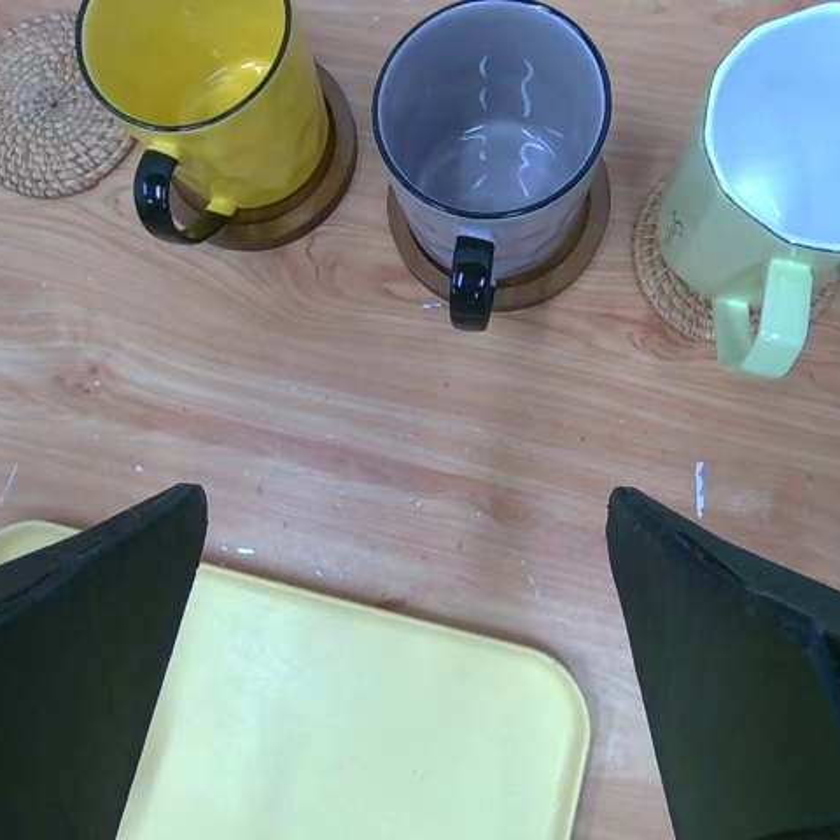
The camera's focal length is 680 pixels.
[request] Is the target, the yellow cup, left or right of where the fingers are?
[reply] Left.
[request] Distance the end effector must still advance to come level with the woven coaster @ (35,130)?
[reply] 275 mm.
[request] Which direction, left or right, aligns the end effector with the woven coaster @ (35,130)?
[reply] Left.
[request] How far does the hand need to go straight ahead to be even with the yellow cup?
[reply] 270 mm.
